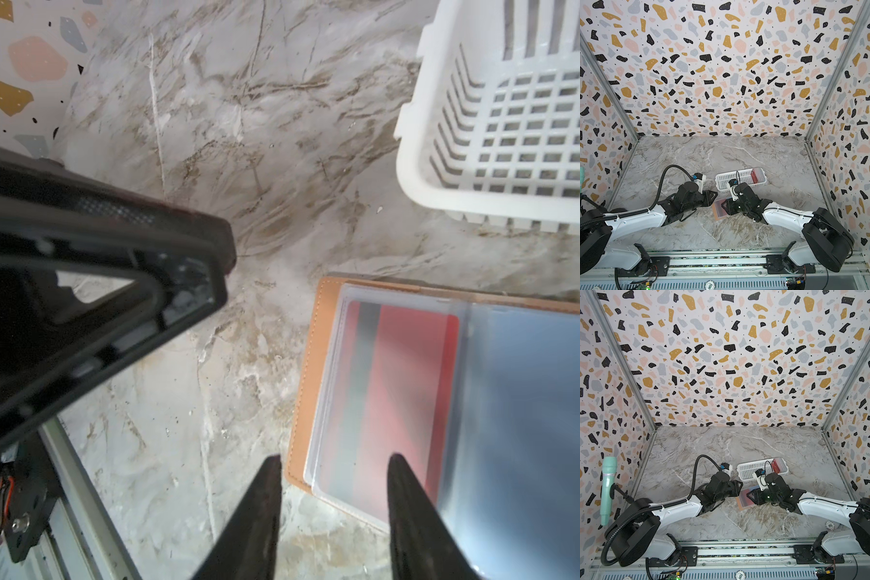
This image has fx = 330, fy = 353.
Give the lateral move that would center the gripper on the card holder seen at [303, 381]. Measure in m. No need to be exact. left 0.02
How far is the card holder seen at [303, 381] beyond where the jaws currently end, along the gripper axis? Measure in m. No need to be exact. 0.07
